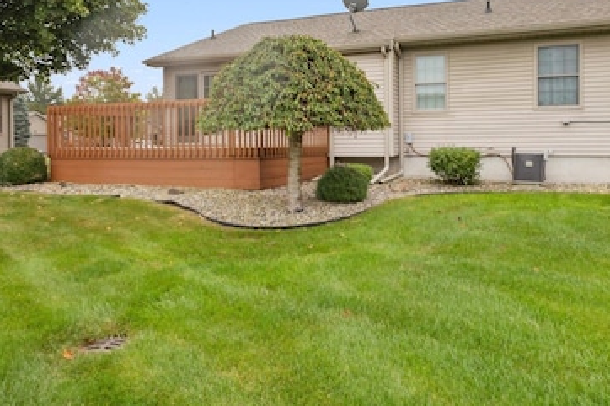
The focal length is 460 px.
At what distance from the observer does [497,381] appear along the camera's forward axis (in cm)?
241

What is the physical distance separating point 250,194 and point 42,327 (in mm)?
5330

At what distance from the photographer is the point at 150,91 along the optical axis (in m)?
41.7

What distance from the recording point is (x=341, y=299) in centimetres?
363

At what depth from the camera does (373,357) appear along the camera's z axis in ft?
8.95

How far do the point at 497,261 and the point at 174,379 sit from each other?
9.89ft

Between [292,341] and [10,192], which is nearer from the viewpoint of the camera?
[292,341]

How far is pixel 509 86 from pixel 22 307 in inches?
366

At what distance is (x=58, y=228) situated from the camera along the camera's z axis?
632 centimetres

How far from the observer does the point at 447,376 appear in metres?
2.49

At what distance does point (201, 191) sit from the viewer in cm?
894

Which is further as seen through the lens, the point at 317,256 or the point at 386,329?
the point at 317,256

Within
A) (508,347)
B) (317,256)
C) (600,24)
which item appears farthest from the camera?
(600,24)

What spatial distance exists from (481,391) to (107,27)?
40.9ft

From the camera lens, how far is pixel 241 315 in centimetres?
342

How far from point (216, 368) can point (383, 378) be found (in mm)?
913

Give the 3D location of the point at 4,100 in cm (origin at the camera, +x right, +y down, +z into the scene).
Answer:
(-1162, -412, 1884)

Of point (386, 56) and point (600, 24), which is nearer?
point (600, 24)

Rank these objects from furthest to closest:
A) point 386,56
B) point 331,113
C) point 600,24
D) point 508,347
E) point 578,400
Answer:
1. point 386,56
2. point 600,24
3. point 331,113
4. point 508,347
5. point 578,400

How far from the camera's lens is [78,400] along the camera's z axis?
8.20 feet

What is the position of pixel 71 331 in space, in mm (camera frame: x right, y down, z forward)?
(-1498, 806, 3302)

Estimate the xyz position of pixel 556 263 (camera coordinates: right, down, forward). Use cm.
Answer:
(233, 55, 416)

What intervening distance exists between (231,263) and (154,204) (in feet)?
11.7
